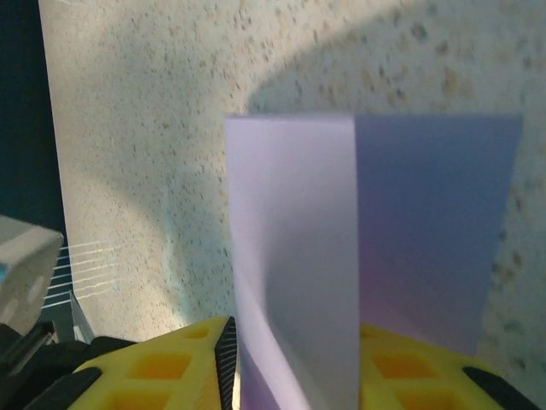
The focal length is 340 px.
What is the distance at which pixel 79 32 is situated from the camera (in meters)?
0.337

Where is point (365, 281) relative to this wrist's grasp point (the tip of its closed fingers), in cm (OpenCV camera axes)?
(2.7, -1.2, 1.0)

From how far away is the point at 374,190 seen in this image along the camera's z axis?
9.6 centimetres

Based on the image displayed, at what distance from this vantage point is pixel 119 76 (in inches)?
10.28

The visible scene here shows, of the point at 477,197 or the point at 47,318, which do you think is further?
the point at 47,318

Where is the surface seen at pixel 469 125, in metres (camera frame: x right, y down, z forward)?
(0.045, -0.019, 0.076)

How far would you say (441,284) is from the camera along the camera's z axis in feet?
0.280

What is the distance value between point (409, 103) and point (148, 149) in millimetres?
191

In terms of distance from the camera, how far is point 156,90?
0.208 meters

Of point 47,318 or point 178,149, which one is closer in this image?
point 178,149

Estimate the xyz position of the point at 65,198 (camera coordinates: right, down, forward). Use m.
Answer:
(-0.347, -0.016, 0.550)

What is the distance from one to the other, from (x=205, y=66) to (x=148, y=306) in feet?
0.676

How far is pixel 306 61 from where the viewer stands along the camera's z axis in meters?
0.112

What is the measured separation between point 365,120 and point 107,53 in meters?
0.264

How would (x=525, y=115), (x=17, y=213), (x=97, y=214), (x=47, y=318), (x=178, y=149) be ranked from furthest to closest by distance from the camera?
(x=47, y=318) → (x=17, y=213) → (x=97, y=214) → (x=178, y=149) → (x=525, y=115)

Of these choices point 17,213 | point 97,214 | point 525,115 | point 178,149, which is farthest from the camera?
point 17,213

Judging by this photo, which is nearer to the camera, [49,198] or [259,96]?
[259,96]

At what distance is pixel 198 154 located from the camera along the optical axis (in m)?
0.177

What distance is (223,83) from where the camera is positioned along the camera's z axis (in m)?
0.150

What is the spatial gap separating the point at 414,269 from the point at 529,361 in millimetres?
31

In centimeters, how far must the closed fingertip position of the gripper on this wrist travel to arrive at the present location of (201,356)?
3.1

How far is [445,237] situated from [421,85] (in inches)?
1.51

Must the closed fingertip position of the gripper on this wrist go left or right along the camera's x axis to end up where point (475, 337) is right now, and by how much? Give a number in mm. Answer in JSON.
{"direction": "right", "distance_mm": 48}

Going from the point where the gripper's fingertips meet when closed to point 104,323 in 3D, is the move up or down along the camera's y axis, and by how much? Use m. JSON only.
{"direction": "down", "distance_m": 0.116}

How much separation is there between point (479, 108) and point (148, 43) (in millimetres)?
202

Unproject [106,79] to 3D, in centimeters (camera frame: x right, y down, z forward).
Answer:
(-14.6, -11.3, 28.8)

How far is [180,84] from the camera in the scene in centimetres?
18.3
